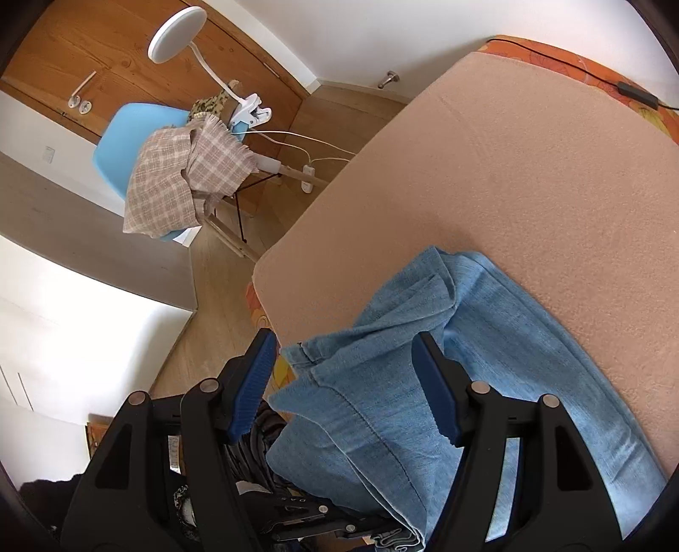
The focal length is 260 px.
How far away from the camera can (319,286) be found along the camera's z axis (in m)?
0.283

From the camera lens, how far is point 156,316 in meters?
1.096

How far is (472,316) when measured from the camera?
0.177 meters

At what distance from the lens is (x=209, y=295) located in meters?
1.215

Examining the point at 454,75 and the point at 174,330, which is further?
the point at 174,330

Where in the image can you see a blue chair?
(119,140)

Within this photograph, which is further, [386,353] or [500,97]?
[500,97]

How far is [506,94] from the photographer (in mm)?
222

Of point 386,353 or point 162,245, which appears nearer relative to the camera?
point 386,353

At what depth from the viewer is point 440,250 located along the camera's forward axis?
0.208 metres

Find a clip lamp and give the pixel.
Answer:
(178,30)

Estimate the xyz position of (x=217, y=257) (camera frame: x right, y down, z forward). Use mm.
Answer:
(-663, -51, 1286)

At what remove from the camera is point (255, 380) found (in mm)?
85

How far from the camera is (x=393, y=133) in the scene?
0.307 metres

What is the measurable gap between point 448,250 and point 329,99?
1.331 meters

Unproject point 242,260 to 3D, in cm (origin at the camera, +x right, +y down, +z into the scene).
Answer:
(-43.5, -2.9, 110.3)

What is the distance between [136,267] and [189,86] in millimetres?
927

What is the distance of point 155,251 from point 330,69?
4.572 ft

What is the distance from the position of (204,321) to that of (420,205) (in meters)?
1.249

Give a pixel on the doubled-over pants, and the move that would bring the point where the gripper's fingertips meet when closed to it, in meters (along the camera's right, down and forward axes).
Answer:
[509, 339], offset (0.120, 0.016, 0.025)
